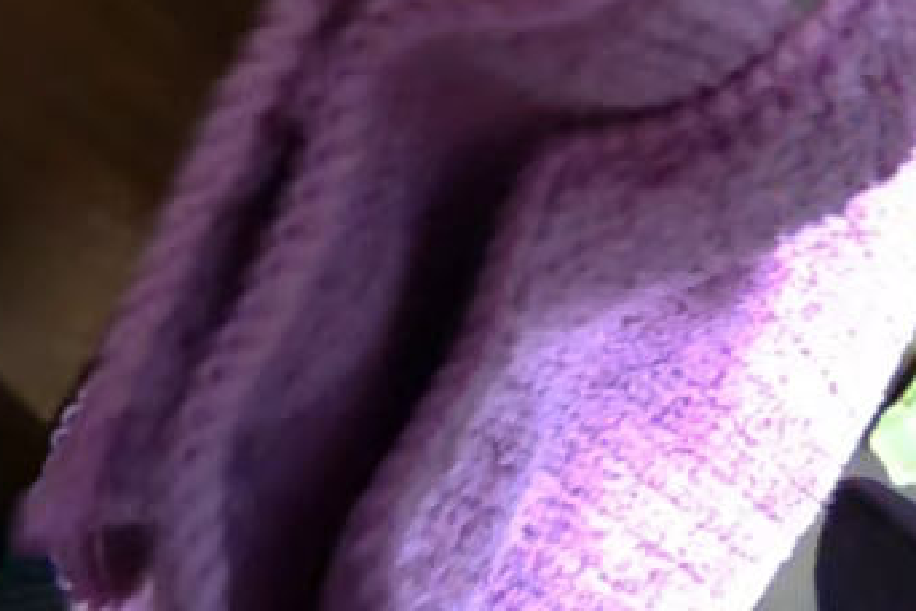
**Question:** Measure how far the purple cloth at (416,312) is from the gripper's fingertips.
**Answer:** 0.033 m from the fingertips.

